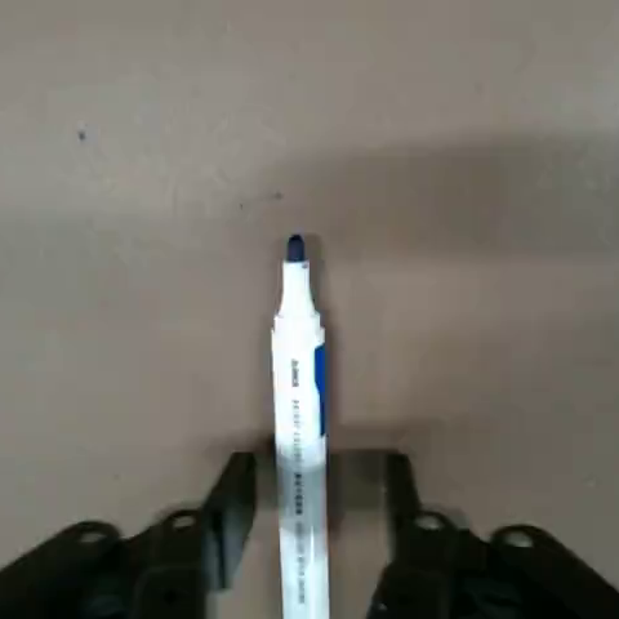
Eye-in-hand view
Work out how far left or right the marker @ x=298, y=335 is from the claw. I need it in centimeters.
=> 0.4 centimetres to the left
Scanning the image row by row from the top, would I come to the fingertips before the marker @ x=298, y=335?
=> no
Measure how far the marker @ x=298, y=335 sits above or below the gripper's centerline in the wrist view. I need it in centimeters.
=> 4.8 centimetres up
